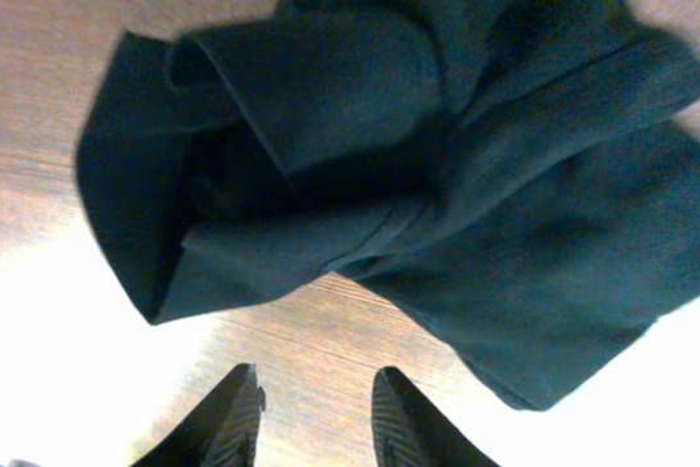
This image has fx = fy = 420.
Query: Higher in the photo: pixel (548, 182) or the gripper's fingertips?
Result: pixel (548, 182)
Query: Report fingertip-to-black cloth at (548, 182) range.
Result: 15.1 centimeters
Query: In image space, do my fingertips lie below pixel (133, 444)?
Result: no
